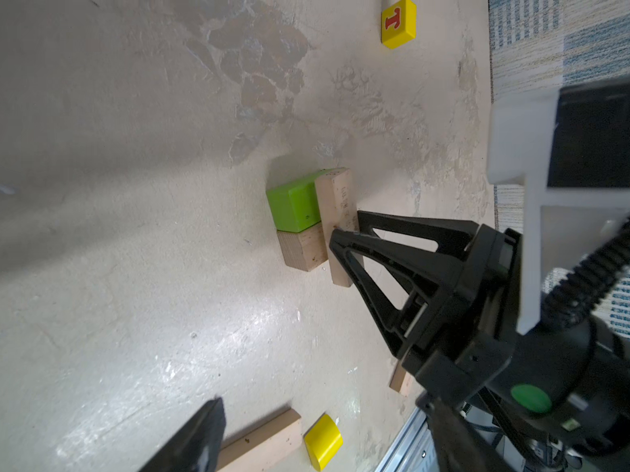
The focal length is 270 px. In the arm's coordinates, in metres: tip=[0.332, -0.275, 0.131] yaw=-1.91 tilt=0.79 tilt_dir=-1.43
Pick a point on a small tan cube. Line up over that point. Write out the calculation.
Small tan cube: pixel (304, 251)
Spot straight below the gripper: (206, 297)
Error right in the picture ~ 0.061 m
Error up in the picture ~ 0.026 m
Picture right, in the arm's axes = (cos(yaw), sin(yaw)) = (cos(-1.91), sin(-1.91)) = (-0.333, -0.943)
Picture up, in the arm's axes = (-sin(yaw), cos(yaw)) = (0.943, -0.333)
Move = error right * picture right + error up * picture up = 0.061 * (-0.333, -0.943) + 0.026 * (0.943, -0.333) = (0.004, -0.066) m
Target = tip + move = (0.332, -0.275) + (0.004, -0.066) = (0.336, -0.341) m
Distance to move = sqrt(0.004**2 + (-0.066)**2) = 0.066 m
Lined up before the move (within 0.02 m)? 0.066 >= 0.02, so no
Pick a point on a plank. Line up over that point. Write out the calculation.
Plank: pixel (245, 459)
Spot straight below the gripper: (206, 297)
Error right in the picture ~ 0.015 m
Error up in the picture ~ -0.111 m
Picture right, in the arm's axes = (cos(yaw), sin(yaw)) = (cos(-1.91), sin(-1.91)) = (-0.333, -0.943)
Picture up, in the arm's axes = (-sin(yaw), cos(yaw)) = (0.943, -0.333)
Move = error right * picture right + error up * picture up = 0.015 * (-0.333, -0.943) + (-0.111) * (0.943, -0.333) = (-0.110, 0.023) m
Target = tip + move = (0.332, -0.275) + (-0.110, 0.023) = (0.222, -0.252) m
Distance to move = sqrt((-0.110)**2 + 0.023**2) = 0.112 m
Lined up before the move (within 0.02 m)? 0.112 >= 0.02, so no
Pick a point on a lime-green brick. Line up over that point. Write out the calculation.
Lime-green brick: pixel (294, 205)
Spot straight below the gripper: (206, 297)
Error right in the picture ~ 0.051 m
Error up in the picture ~ 0.056 m
Picture right, in the arm's axes = (cos(yaw), sin(yaw)) = (cos(-1.91), sin(-1.91)) = (-0.333, -0.943)
Picture up, in the arm's axes = (-sin(yaw), cos(yaw)) = (0.943, -0.333)
Move = error right * picture right + error up * picture up = 0.051 * (-0.333, -0.943) + 0.056 * (0.943, -0.333) = (0.036, -0.067) m
Target = tip + move = (0.332, -0.275) + (0.036, -0.067) = (0.368, -0.342) m
Distance to move = sqrt(0.036**2 + (-0.067)**2) = 0.076 m
Lined up before the move (within 0.02 m)? 0.076 >= 0.02, so no
